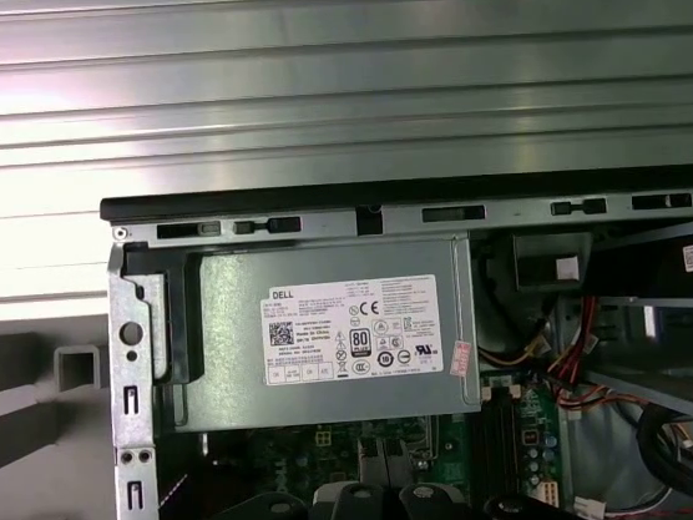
How far is point 94,122 from me, looking through this camera? Use a full sentence. The camera's distance to point 94,122 comes out to 0.383 m.
I'd like the distance from the camera to point 10,274. Use a full sentence. Point 10,274 sits 0.375 m from the camera.
Which has the larger depth value, point 618,34 or point 565,343? Use a full sentence. From the camera's viewpoint, the farther of point 618,34 and point 565,343 is point 618,34.
In terms of distance to the camera, which is greater: point 588,500 or point 333,252? Use a full sentence. Between point 588,500 and point 333,252, the more distant from the lens is point 588,500.
Using depth, how far is point 588,500 from point 333,252? Use a full sentence. The distance of point 588,500 from point 333,252 is about 0.284 m.
